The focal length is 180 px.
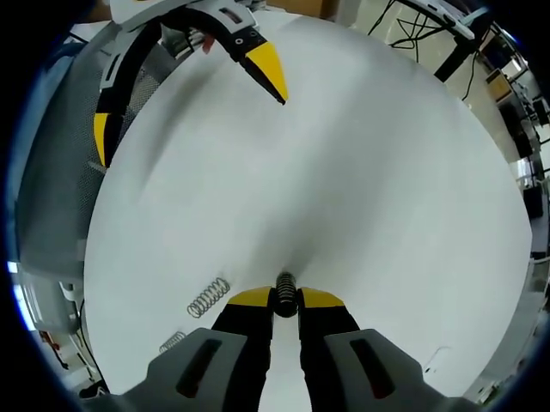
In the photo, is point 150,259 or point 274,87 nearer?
point 274,87

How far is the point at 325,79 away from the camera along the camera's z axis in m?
0.17

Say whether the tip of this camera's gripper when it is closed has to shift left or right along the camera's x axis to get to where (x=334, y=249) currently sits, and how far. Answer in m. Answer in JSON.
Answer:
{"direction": "right", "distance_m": 0.042}

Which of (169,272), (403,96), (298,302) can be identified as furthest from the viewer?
(403,96)

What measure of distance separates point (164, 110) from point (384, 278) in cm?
32.1

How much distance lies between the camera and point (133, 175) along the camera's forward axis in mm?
165

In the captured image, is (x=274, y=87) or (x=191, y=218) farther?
(x=191, y=218)

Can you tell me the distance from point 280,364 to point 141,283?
0.18 m

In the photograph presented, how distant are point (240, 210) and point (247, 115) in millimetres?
99

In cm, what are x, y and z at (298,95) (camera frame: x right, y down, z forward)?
(1.8, -12.5, 17.1)

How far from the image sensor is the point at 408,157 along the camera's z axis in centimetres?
16.2

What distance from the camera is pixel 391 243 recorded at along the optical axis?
15.2 centimetres

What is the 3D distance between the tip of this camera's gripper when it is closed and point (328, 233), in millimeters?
62

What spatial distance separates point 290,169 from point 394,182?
0.11 meters

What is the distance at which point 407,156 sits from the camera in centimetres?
16.2

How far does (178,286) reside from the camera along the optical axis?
0.493ft

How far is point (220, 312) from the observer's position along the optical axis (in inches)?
5.80

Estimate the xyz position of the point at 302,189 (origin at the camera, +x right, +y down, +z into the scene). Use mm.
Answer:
(18, -18, 159)

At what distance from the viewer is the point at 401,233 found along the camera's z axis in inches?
6.02

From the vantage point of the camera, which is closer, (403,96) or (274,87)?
(274,87)

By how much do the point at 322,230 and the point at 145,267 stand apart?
19.1cm

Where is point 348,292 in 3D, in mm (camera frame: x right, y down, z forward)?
(61, 76, 148)

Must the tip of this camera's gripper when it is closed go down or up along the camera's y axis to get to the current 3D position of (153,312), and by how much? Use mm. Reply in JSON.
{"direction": "down", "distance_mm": 56}

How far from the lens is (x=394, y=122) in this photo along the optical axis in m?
0.17

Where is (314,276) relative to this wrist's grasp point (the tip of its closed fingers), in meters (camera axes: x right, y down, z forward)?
(0.024, -0.003, 0.025)

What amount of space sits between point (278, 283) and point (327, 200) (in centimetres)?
8.3

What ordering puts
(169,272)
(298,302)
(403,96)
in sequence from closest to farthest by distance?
(298,302) → (169,272) → (403,96)
